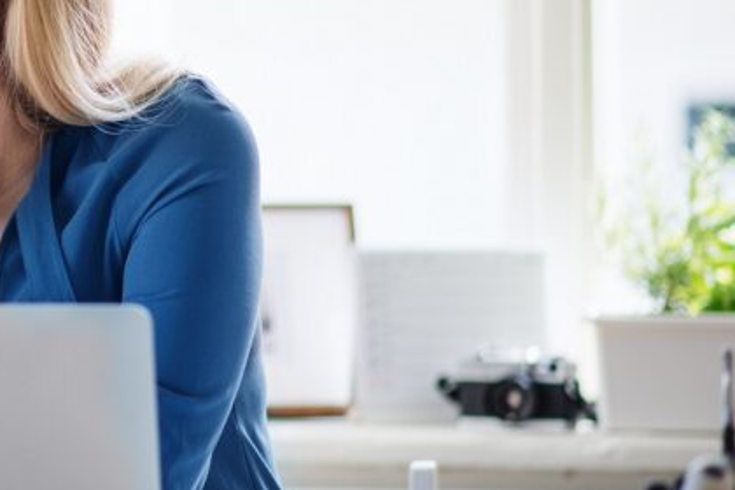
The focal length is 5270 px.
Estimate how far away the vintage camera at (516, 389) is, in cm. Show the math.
Edges: (435, 385), (582, 389)
Real size ≈ 14.0 cm
Apparent size = √((582 − 435)² + (389 − 385)²) = 147 px
Depth = focal length × real size ÷ apparent size = 5270 × 14.0 ÷ 147 = 501.9 cm
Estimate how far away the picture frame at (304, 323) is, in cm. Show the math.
Edges: (309, 204), (309, 416)
Real size ≈ 20.6 cm
Apparent size = 416 − 204 = 212 px
Depth = focal length × real size ÷ apparent size = 5270 × 20.6 ÷ 212 = 512.1 cm
